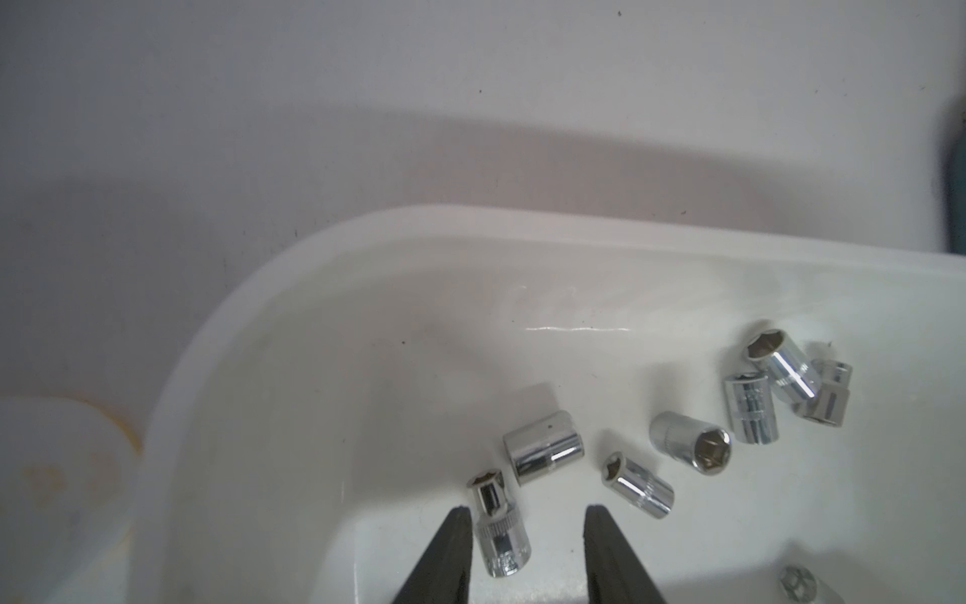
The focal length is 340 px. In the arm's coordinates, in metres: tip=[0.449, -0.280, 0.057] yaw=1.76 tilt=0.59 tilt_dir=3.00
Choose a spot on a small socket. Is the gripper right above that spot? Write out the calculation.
Small socket: pixel (499, 527)
Going straight down, the gripper lands at: (486, 469)
Gap right in the picture ~ 0.004 m
Gap up in the picture ~ -0.020 m
Picture right, in the arm's axes = (cos(yaw), sin(yaw)) = (cos(1.76), sin(1.76)) = (-0.188, 0.982)
Picture up, in the arm's axes = (-sin(yaw), cos(yaw)) = (-0.982, -0.188)
Move = gap right * picture right + gap up * picture up = 0.004 * (-0.188, 0.982) + (-0.020) * (-0.982, -0.188) = (0.019, 0.008) m
New position = tip + move = (0.449, -0.280) + (0.019, 0.008) = (0.468, -0.272) m
Distance to move = sqrt(0.019**2 + 0.008**2) = 0.021 m
Lined up (within 0.02 m)? 0.021 >= 0.02, so no
